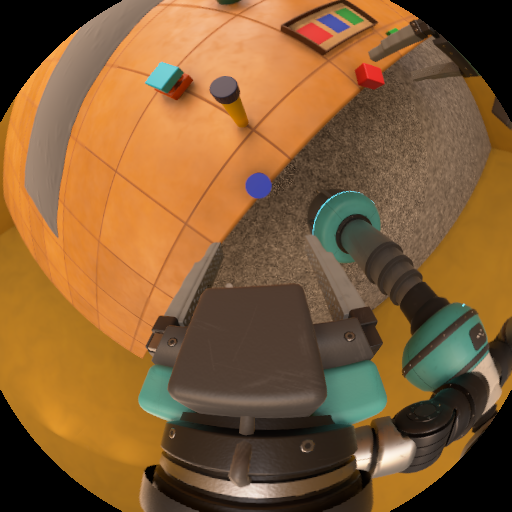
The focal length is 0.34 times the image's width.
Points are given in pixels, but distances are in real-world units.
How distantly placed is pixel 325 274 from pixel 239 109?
0.202m

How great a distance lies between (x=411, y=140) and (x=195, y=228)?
4.993 ft

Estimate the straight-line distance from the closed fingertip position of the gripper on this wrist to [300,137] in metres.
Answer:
0.216

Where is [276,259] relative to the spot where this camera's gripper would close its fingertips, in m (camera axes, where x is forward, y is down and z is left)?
(1.056, 0.034, -0.138)

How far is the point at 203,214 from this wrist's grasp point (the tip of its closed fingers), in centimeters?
19.7

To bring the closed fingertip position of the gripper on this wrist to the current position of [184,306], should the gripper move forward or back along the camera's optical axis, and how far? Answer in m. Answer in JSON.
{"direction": "back", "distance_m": 0.077}

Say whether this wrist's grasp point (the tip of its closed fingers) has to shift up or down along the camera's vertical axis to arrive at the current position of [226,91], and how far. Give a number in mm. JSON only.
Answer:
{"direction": "up", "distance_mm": 137}

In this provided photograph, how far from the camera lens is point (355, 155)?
83.6 cm

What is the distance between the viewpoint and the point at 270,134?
24.2cm

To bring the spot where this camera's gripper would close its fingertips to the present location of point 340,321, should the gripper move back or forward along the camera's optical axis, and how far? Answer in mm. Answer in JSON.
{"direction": "back", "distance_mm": 110}

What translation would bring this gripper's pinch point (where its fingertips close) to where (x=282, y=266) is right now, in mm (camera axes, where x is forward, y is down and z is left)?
(1083, 86, -185)

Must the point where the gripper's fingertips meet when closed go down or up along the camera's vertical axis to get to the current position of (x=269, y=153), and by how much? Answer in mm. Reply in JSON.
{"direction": "up", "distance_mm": 164}

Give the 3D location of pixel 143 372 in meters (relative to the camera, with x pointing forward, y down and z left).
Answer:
(1.369, 1.325, 1.279)

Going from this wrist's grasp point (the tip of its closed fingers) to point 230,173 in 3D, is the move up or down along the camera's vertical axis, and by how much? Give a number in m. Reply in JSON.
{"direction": "up", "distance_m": 0.135}

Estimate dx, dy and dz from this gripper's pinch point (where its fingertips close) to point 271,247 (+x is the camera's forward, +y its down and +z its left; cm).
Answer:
(101.2, -4.8, -9.9)

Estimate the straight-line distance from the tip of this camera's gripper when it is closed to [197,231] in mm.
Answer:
212

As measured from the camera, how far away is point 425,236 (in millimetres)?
1044

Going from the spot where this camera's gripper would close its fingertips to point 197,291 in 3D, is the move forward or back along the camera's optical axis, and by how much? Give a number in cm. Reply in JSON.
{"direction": "back", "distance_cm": 6.4}

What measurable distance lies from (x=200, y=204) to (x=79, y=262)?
0.564 metres

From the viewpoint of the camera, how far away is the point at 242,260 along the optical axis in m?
1.240
